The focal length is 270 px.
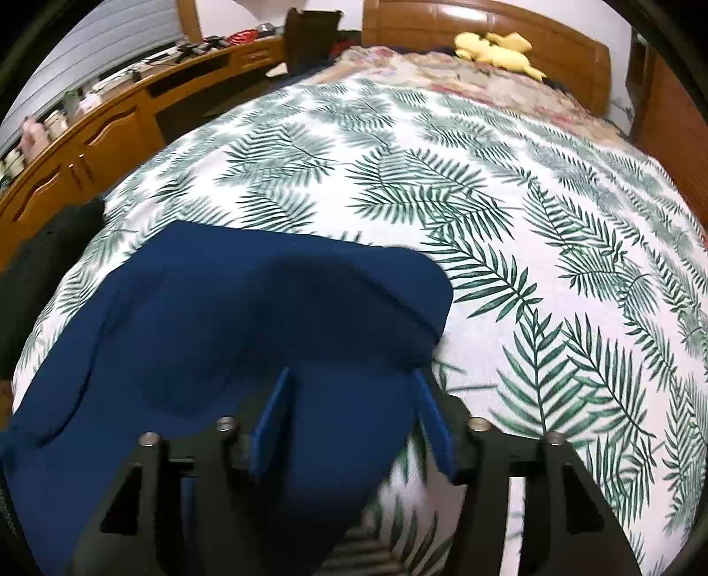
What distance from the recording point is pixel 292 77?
2.500 ft

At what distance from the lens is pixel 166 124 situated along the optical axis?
0.768m

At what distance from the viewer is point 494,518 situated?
40 millimetres

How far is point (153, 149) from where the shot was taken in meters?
0.750

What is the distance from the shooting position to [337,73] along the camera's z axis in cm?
79.6
